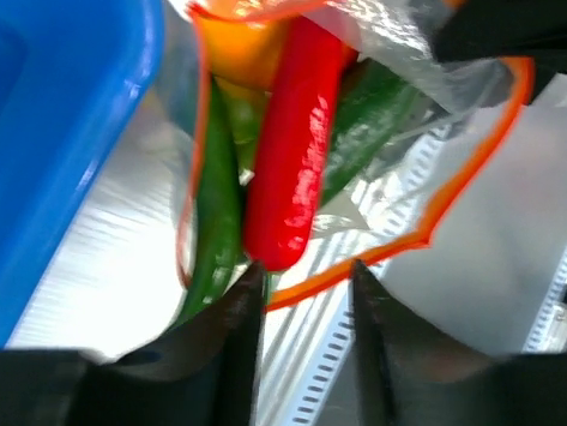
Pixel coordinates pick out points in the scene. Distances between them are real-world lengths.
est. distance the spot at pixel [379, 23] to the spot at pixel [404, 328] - 13.6 cm.
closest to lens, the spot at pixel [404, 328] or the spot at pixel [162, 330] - The spot at pixel [404, 328].
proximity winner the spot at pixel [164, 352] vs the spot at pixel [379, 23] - The spot at pixel [164, 352].
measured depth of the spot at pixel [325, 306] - 43.8 cm.
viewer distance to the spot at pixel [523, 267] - 60.9 cm.
